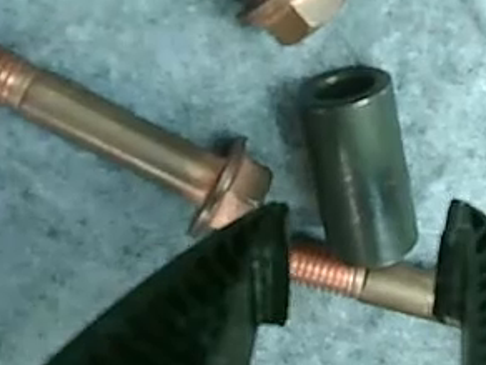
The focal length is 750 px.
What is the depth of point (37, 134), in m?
0.141
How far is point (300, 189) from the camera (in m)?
0.150
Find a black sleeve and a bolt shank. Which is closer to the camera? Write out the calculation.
Black sleeve: pixel (357, 162), depth ≈ 13.1 cm
Bolt shank: pixel (363, 275), depth ≈ 15.1 cm
Compare the depths: 13.1 < 15.1
Answer: black sleeve
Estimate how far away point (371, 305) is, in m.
0.154
